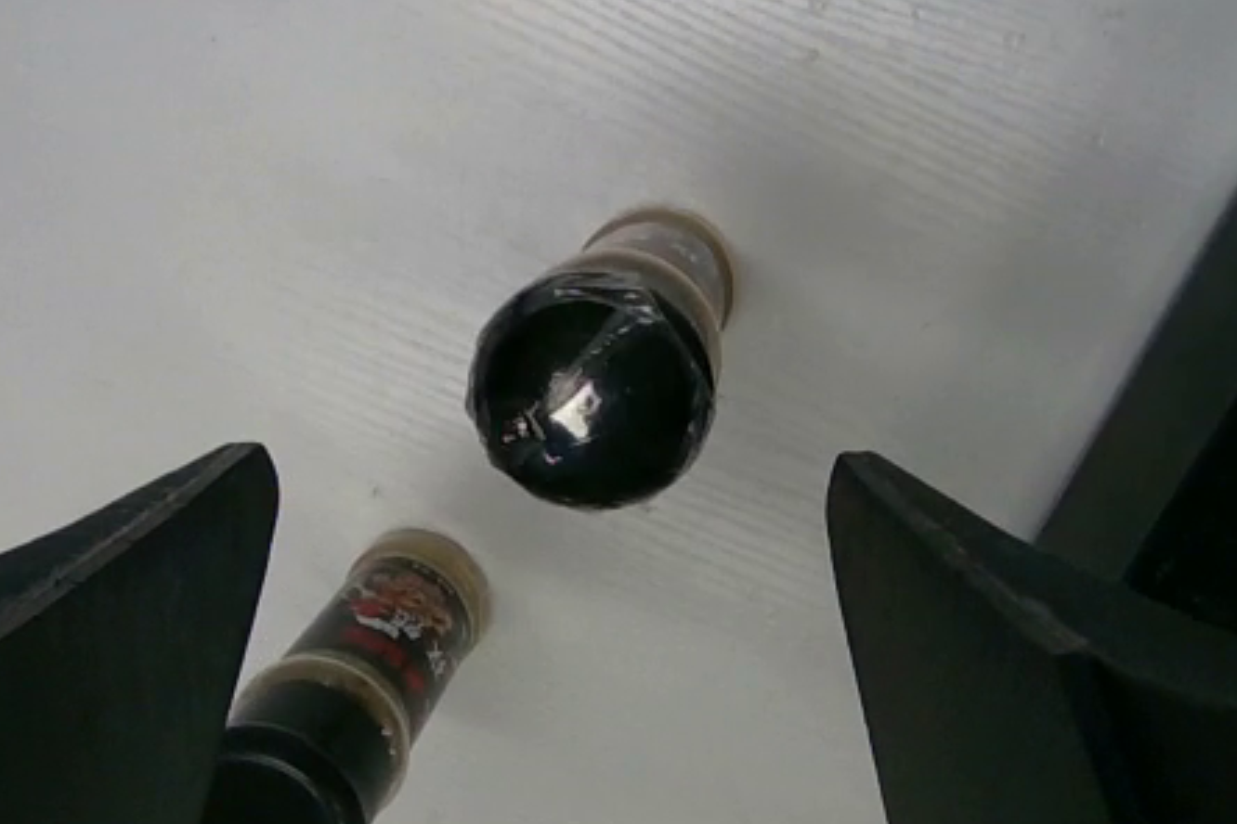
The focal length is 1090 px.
Question: how wide would u say the black cap seen at (x=592, y=374) is
Measure in inches. Leave out the unit.
Answer: 1.6

Question: depth from camera for the black-capped condiment bottle seen at (x=319, y=733)
Measure in inches. Leave out the unit.
Answer: 8.3

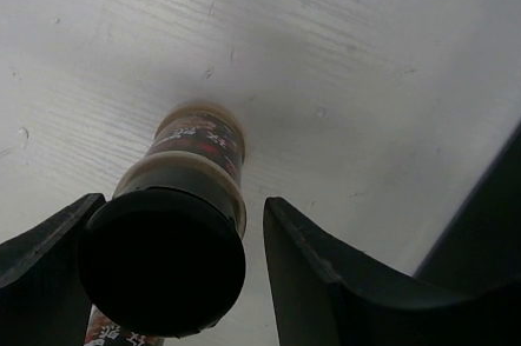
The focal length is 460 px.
Question: depth from camera for the black cap seen at (x=160, y=254)
Measure in inches. Leave out the unit.
Answer: 4.2

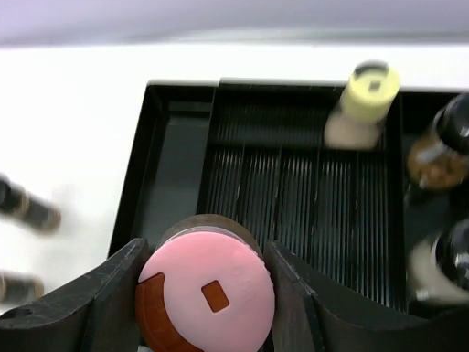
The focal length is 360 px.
Question: depth from camera for the yellow cap
Measure in inches. Leave out the unit.
Answer: 13.3

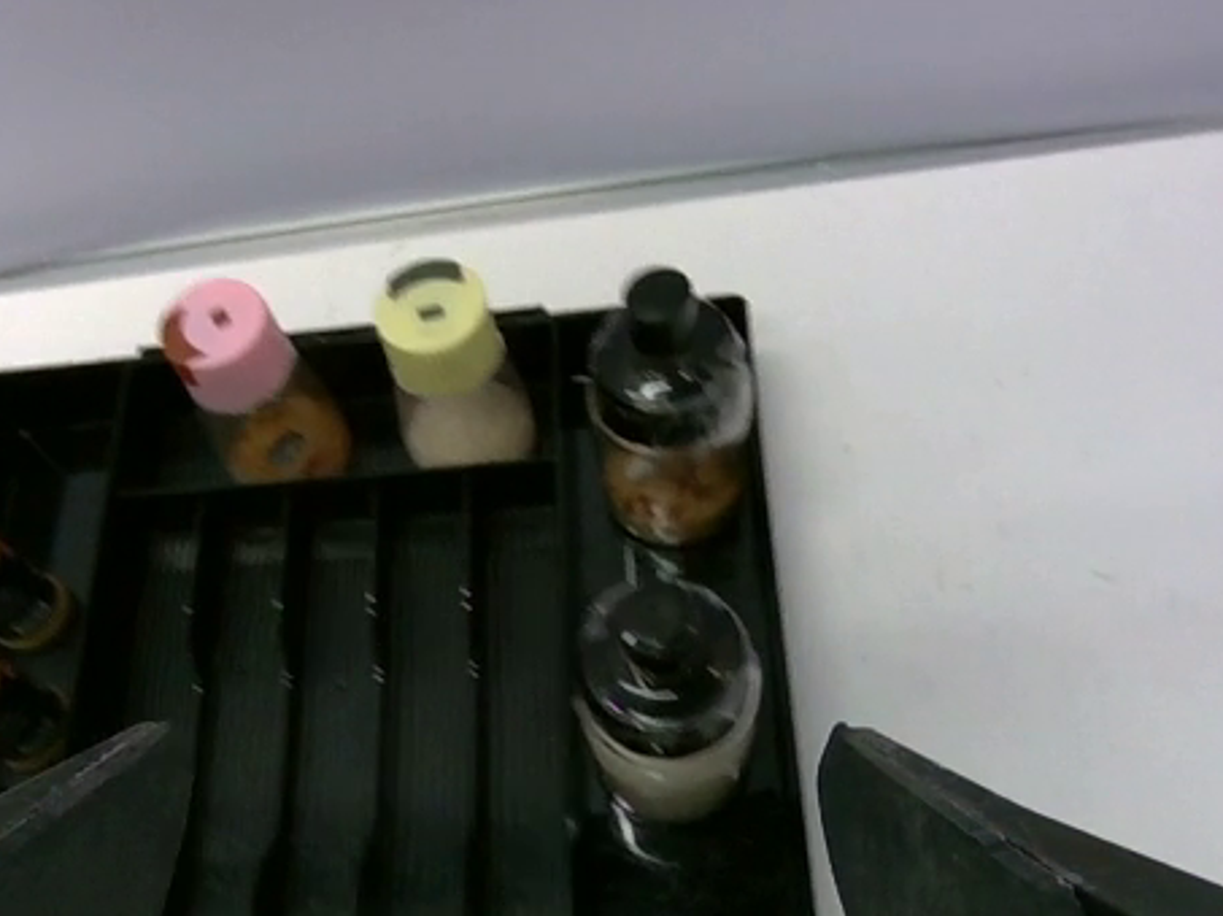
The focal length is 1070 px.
Question: depth from camera for the pink-capped bottle
Measure in inches. Leave out the unit.
Answer: 18.6

